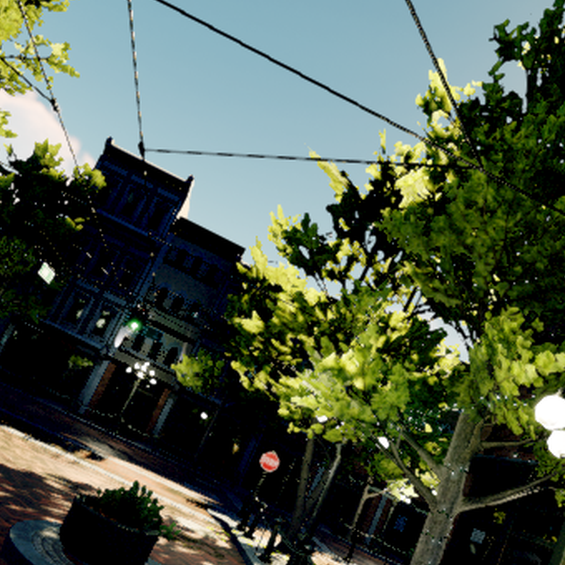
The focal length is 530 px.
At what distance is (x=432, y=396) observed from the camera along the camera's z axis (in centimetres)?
1252

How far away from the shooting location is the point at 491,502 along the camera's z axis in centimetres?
677

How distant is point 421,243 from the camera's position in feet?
24.5

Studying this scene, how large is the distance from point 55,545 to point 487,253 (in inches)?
238

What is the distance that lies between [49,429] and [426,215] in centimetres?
1292

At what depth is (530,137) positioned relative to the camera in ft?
21.0

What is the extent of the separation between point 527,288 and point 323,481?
7630mm

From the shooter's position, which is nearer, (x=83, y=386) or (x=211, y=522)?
(x=211, y=522)

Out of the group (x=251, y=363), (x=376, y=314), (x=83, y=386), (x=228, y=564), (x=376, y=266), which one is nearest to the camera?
(x=228, y=564)

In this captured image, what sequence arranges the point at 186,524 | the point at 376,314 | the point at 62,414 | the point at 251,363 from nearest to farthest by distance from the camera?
the point at 186,524 → the point at 376,314 → the point at 251,363 → the point at 62,414

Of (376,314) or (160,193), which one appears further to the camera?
(160,193)

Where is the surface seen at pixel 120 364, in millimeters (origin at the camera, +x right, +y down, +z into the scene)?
(-8799, 4539, 27744)

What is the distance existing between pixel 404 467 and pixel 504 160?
154 inches

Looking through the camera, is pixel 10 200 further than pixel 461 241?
Yes

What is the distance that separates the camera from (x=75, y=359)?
1083 inches

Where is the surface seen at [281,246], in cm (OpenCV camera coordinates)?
(-8, -87, 1485)

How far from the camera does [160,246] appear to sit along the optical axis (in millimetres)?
29677

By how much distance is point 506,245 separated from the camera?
642 cm

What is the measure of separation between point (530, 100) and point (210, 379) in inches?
769

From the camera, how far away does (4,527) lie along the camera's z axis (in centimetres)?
544

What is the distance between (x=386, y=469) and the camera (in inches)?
929

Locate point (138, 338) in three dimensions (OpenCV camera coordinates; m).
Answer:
(-8.05, 3.21, 28.87)

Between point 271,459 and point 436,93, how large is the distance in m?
8.33
